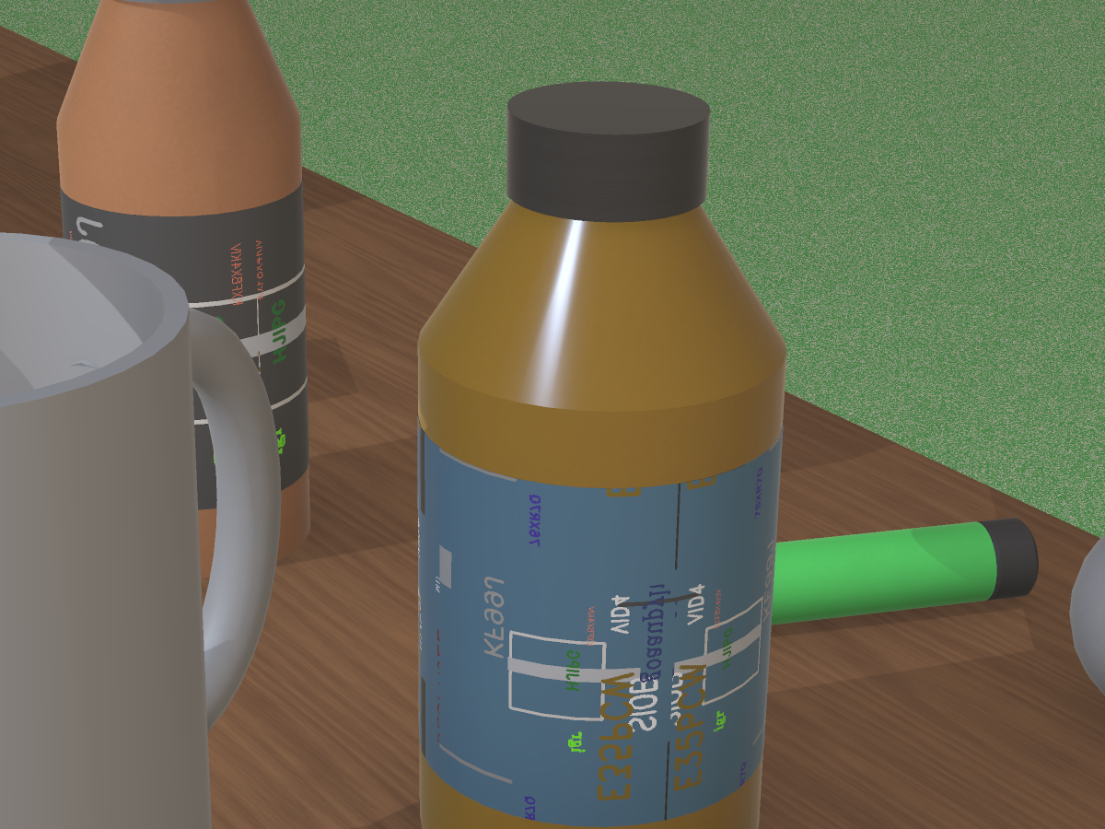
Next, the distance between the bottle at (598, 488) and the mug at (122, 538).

79 mm.

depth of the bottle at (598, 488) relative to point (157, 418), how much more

50 mm.

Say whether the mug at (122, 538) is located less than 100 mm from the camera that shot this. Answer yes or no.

No.

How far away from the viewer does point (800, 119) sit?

3697 mm.

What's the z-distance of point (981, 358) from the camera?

2745 mm.

